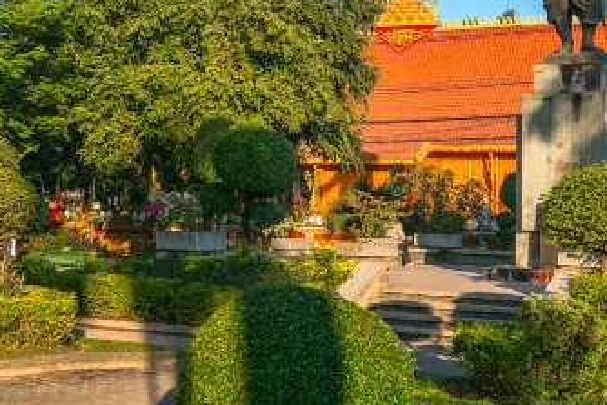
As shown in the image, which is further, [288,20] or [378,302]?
[288,20]

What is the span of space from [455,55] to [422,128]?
3367 mm

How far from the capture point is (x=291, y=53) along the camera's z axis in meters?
24.9

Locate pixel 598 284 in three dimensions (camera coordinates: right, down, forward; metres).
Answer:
(3.01, 0.83, 12.28)

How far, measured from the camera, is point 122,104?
25.6 metres

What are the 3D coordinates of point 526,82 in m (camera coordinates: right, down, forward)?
(6.82, -3.68, 36.40)

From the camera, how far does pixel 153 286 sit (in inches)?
669

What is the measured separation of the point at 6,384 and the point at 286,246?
883 centimetres

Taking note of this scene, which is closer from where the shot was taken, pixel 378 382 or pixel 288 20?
pixel 378 382

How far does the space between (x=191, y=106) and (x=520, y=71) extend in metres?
16.1

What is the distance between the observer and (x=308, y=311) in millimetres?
6680

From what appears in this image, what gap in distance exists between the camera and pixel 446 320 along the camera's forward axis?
16.1 m

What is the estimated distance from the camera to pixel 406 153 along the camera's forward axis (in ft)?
113

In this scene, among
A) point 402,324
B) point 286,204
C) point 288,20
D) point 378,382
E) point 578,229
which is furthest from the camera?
point 286,204

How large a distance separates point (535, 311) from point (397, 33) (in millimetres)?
29831

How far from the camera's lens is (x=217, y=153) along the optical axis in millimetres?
20609

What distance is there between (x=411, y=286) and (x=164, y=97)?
28.2 feet

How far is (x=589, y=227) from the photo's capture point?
43.8 feet

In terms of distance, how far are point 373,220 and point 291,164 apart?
187 centimetres

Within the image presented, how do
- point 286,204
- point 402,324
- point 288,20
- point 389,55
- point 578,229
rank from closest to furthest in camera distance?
point 578,229 < point 402,324 < point 288,20 < point 286,204 < point 389,55

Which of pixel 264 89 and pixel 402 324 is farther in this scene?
pixel 264 89

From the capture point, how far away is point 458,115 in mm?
36765

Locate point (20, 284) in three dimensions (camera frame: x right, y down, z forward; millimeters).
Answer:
(-3717, 1077, 15462)
